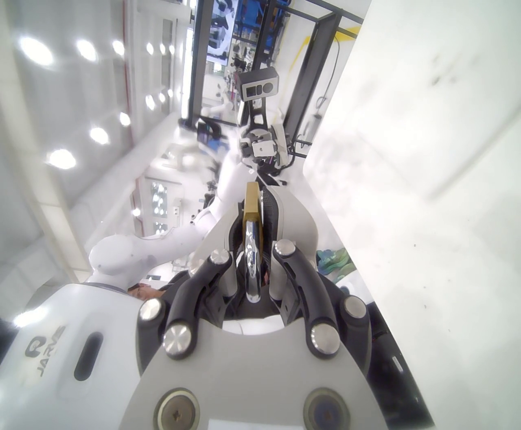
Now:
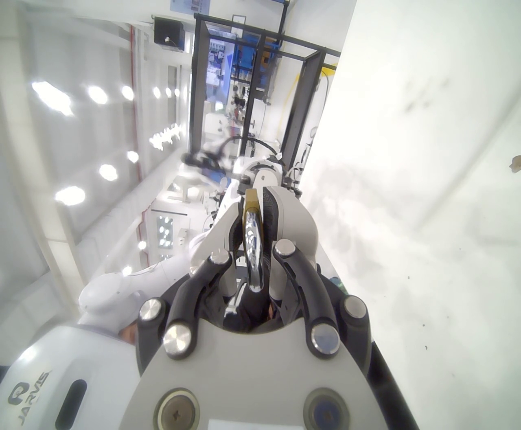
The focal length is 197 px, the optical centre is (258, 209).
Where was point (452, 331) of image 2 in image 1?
[451, 291]
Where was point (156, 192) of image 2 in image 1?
[149, 159]
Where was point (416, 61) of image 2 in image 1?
[445, 35]
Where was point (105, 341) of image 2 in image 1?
[118, 297]
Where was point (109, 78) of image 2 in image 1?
[98, 32]
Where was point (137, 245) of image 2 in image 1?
[131, 212]
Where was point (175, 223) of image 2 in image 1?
[169, 192]
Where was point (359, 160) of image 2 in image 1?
[374, 132]
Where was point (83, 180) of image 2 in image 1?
[73, 143]
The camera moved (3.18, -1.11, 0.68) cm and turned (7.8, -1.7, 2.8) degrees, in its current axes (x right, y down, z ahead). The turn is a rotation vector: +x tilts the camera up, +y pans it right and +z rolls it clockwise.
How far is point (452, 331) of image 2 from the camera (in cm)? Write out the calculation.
In image 1: (451, 291)
Lens distortion: too large to triangulate
Depth ≈ 16.3 cm
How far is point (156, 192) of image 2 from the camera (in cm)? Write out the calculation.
In image 1: (149, 159)
Lens distortion: small
With the camera's turn undone = (149, 159) rotated by (-7.8, 1.7, -2.8) degrees = (157, 192)
Shift in x = 157 - 156 = 1 px, too small to triangulate
Depth ≈ 471.7 cm
